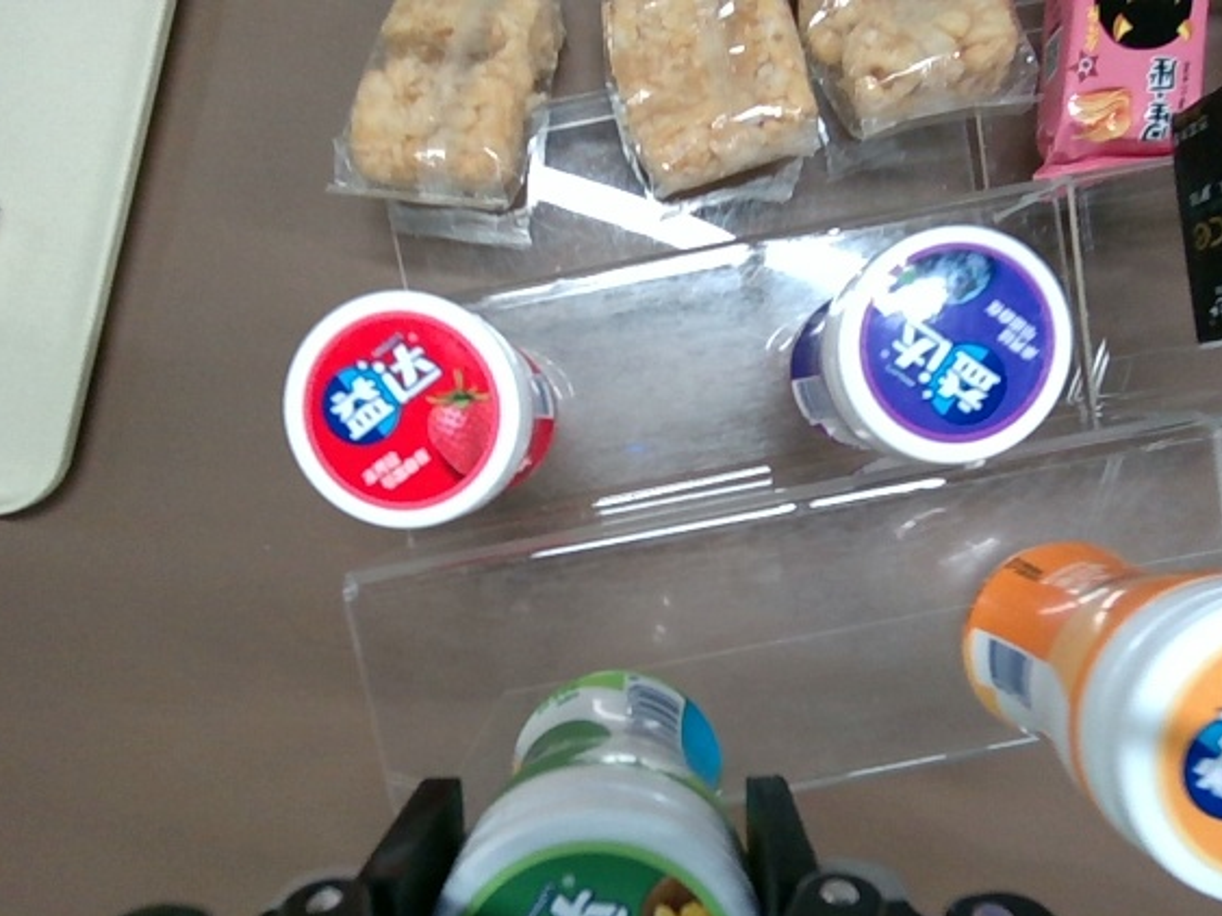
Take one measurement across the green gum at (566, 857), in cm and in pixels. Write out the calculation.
Physical span ≈ 4.3 cm
Edge pixels: (459, 857), (741, 857)
Span in pixels = 741 - 459 = 282 px
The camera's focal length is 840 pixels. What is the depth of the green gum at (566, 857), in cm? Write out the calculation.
Distance from the camera = focal length · physical span / span in pixels = 840 · 4.3 / 282 = 12.8 cm
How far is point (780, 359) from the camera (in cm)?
35.4
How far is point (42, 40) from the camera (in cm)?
34.4
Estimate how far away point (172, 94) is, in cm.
34.8
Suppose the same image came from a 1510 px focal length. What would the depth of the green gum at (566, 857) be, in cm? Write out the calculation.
Distance from the camera = focal length · physical span / span in pixels = 1510 · 4.3 / 282 = 23.0 cm
